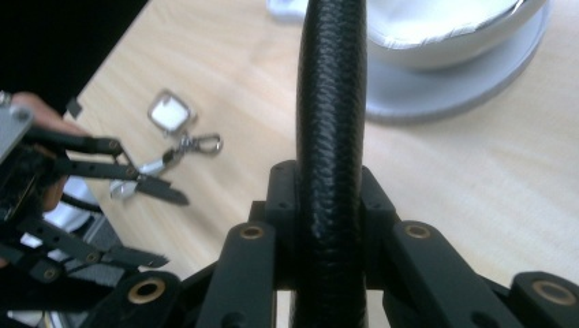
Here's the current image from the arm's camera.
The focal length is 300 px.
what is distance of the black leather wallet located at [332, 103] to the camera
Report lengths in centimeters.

8 cm

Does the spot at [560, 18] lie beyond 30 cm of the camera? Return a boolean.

False

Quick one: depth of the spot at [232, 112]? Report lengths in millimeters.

308 mm

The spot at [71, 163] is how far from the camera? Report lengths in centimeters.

20 cm

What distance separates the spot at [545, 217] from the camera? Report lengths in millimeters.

173 mm

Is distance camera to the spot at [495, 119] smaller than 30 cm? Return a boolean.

True

